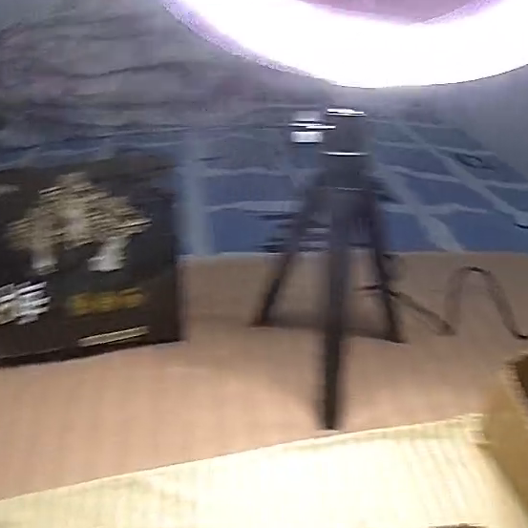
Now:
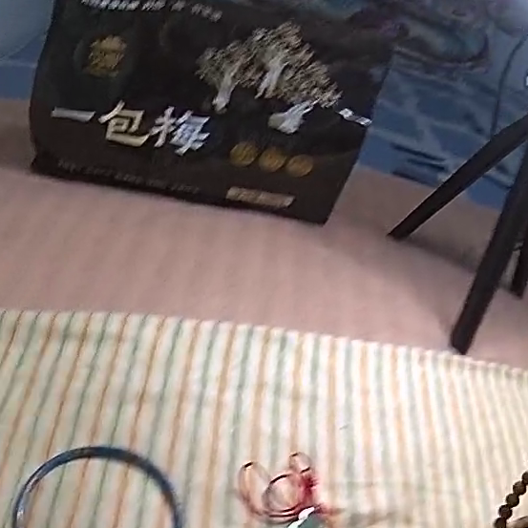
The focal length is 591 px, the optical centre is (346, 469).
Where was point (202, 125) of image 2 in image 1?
[38, 291]
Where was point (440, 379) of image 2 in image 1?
[299, 470]
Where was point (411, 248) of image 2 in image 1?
[272, 331]
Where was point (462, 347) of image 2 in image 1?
[328, 423]
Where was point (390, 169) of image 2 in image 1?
[257, 245]
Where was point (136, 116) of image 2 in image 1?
out of view
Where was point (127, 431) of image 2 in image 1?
out of view
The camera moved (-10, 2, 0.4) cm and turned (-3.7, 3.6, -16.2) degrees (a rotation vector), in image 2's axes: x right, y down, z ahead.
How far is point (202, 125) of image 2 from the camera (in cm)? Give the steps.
Match in image 1: (38, 291)
Lens distortion: too large to triangulate
Estimated depth ≈ 34.1 cm
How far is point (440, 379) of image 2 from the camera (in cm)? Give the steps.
Match in image 1: (299, 470)
Lens distortion: small
With the camera's turn undone = (299, 470) rotated by (3.7, -3.6, 16.2) degrees = (269, 414)
Shift in x = 269 - 440 = -171 px
Pixels from centre = 269 - 346 = -77 px
Depth = (focal length × move right - pixels from centre × move ahead) / shift = (591 × (-10) - (-77) × 0.4) / (-171) = (-5910 - (-30.8)) / (-171) = -5879.2 / (-171) = 34.4 cm
